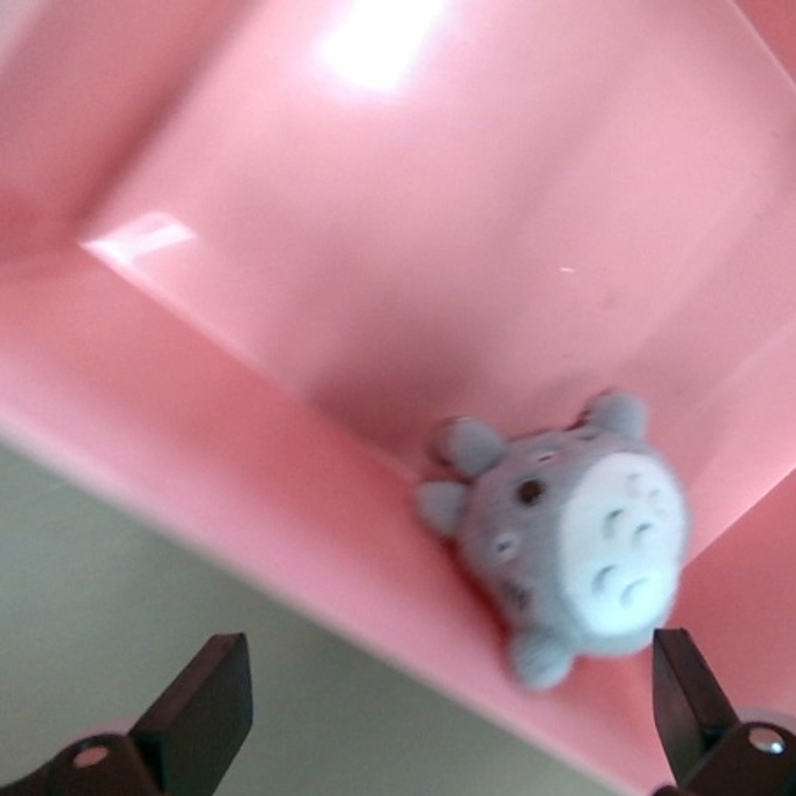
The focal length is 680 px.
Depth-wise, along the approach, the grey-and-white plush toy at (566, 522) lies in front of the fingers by 3.4 inches.
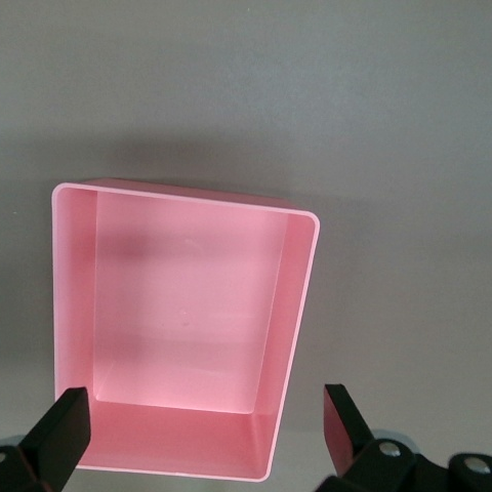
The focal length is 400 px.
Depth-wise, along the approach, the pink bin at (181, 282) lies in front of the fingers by 12.6 inches.
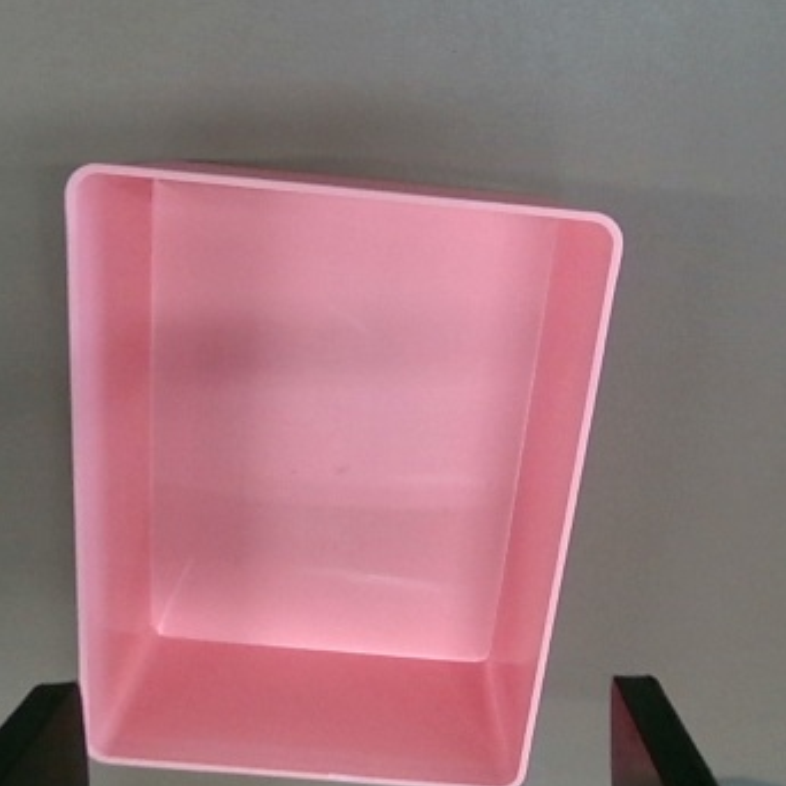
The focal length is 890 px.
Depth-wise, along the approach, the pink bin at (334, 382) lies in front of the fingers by 14.0 inches.
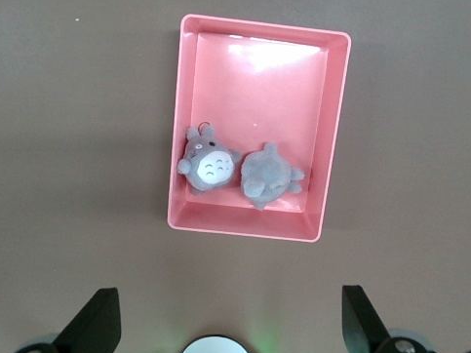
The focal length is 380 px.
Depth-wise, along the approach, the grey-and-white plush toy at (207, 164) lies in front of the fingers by 17.1 inches.
